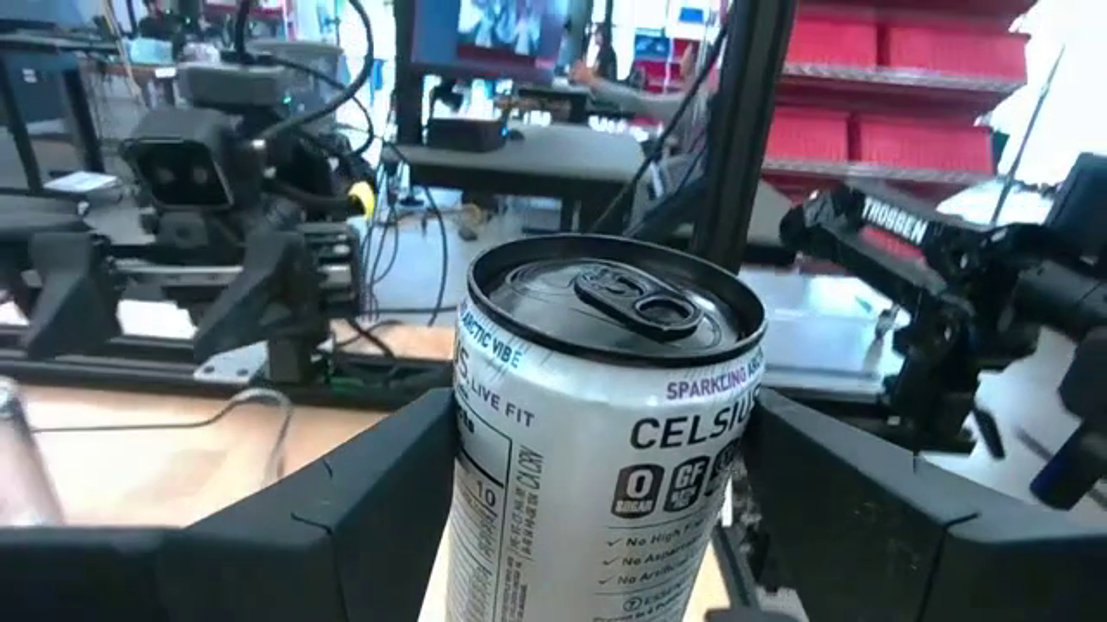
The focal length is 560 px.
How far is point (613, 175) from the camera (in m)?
1.023
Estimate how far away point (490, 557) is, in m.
0.095
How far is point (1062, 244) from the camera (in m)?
0.445
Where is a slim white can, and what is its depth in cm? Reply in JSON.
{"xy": [606, 439], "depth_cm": 8.1}
